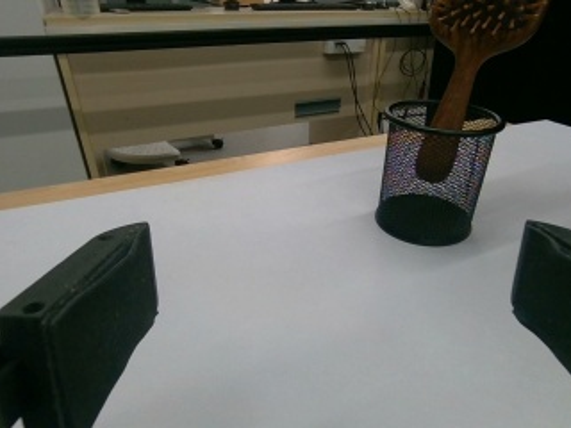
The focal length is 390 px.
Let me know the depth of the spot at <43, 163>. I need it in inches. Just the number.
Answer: 50.2
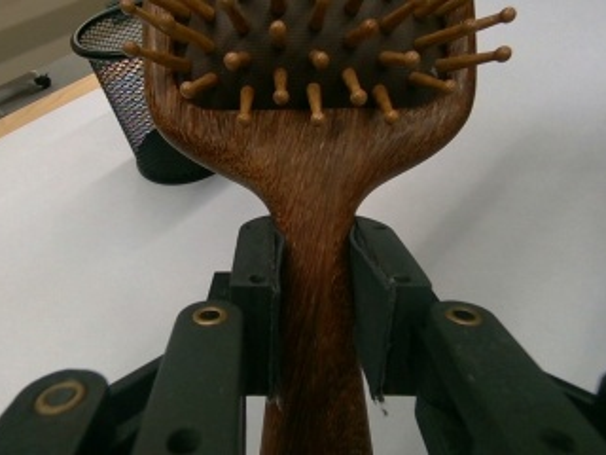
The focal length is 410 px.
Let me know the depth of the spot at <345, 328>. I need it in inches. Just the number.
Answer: 3.4
